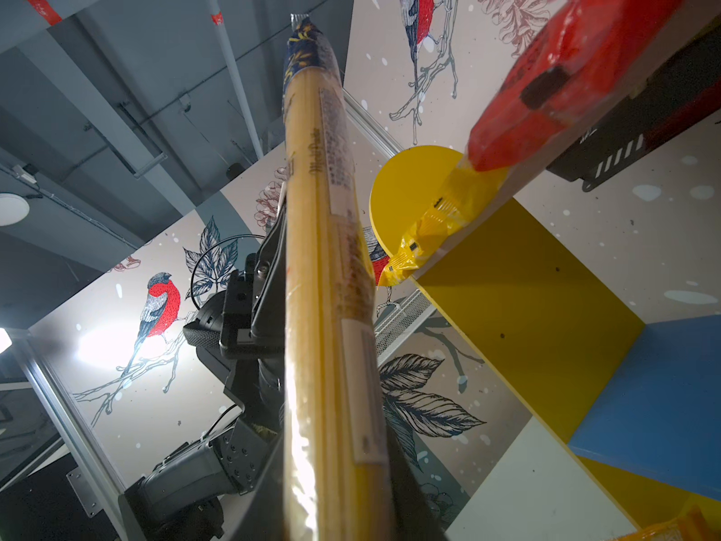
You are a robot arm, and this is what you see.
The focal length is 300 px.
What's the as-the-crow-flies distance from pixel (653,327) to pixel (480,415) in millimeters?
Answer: approx. 443 mm
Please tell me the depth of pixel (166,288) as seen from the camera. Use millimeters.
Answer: approx. 751 mm
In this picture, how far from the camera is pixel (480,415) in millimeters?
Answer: approx. 773 mm
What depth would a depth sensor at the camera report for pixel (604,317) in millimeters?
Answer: approx. 435 mm
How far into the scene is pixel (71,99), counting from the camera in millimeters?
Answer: approx. 1574 mm
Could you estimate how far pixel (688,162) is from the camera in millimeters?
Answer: approx. 474 mm
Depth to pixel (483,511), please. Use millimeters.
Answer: approx. 600 mm
